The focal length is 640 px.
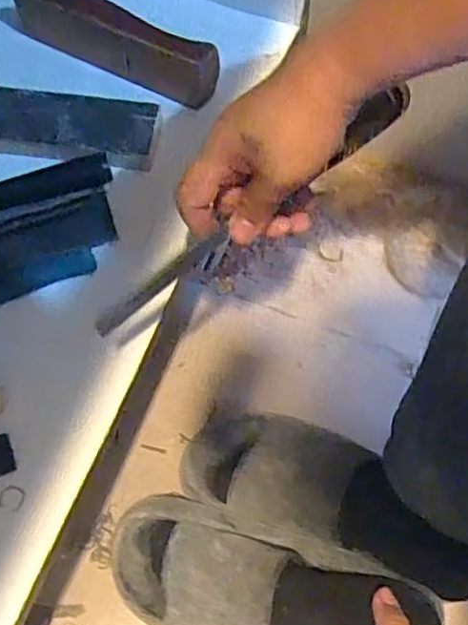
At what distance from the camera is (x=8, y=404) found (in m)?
0.455

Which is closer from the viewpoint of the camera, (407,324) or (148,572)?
(148,572)

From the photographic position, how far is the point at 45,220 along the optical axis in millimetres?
524

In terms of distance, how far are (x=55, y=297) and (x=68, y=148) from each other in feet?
0.453

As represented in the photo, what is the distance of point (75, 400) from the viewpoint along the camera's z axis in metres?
0.472

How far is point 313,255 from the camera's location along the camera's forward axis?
0.716m

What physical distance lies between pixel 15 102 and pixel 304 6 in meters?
0.280

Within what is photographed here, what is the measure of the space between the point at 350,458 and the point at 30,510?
0.276 meters

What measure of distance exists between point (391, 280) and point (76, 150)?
1.174 feet

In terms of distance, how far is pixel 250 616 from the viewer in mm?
466

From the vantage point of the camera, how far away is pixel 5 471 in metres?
0.442

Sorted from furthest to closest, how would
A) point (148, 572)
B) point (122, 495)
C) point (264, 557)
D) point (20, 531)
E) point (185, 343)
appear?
point (185, 343), point (122, 495), point (148, 572), point (264, 557), point (20, 531)

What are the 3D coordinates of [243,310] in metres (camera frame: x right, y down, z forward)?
(0.010, -0.001, 0.685)

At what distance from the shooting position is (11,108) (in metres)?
0.569

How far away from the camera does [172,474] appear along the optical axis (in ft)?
1.973

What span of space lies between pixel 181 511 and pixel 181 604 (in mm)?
75

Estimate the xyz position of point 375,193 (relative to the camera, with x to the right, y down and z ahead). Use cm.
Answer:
(16.3, -13.7, 75.6)

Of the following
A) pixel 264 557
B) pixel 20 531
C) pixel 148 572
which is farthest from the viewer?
pixel 148 572

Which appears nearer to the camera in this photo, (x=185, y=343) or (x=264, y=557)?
(x=264, y=557)

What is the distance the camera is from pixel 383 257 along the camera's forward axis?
0.718 metres

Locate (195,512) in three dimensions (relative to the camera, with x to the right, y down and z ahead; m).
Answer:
(-0.033, 0.173, 0.539)

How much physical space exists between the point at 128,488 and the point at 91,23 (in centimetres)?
41.6

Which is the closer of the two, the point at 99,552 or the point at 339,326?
the point at 99,552
